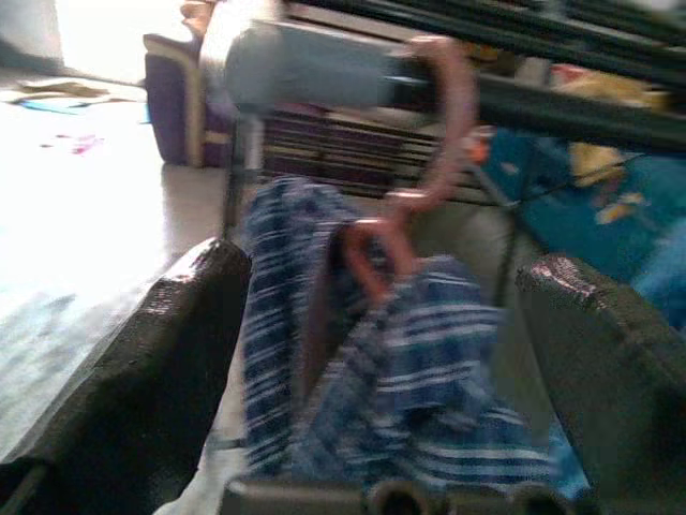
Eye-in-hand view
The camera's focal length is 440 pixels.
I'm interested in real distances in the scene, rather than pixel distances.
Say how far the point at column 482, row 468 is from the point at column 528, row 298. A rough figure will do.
0.12 metres
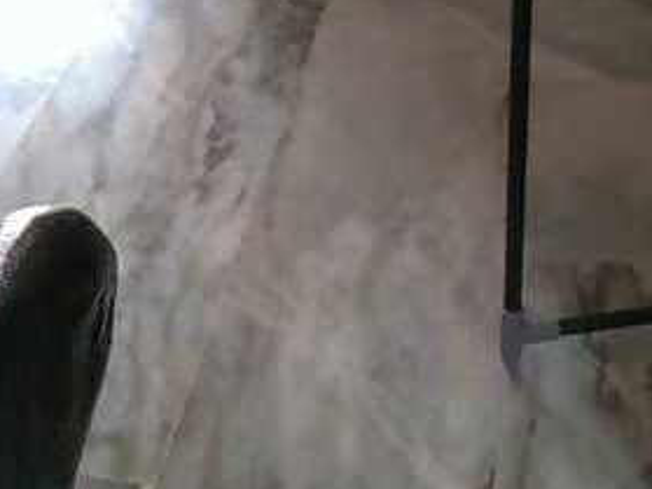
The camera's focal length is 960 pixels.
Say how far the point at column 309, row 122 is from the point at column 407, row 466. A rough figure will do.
0.46 metres
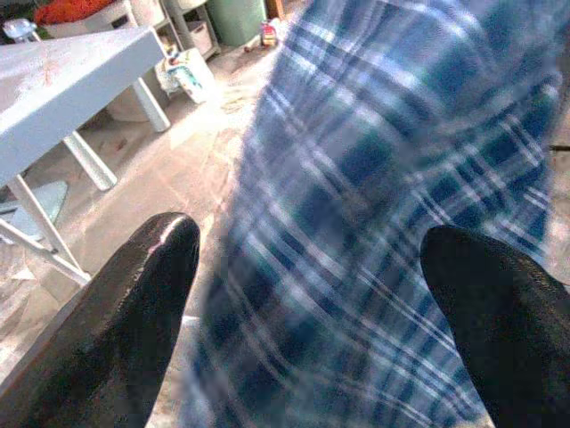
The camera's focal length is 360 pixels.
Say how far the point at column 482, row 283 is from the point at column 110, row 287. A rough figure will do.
0.07 metres
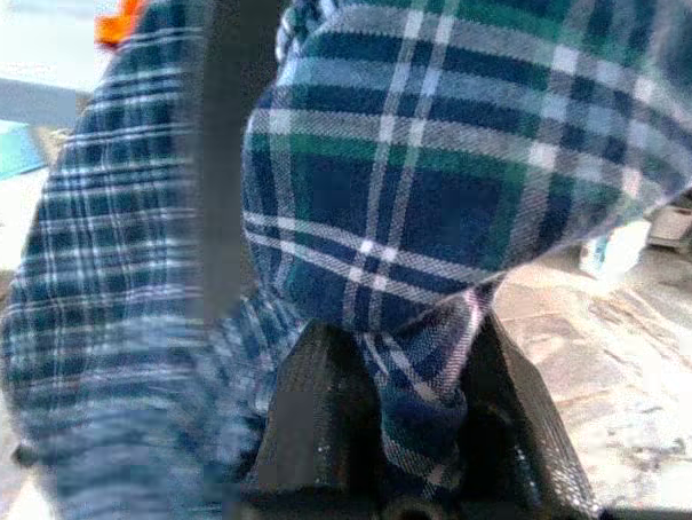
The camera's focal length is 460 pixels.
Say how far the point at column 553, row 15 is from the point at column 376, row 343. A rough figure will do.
0.05 metres
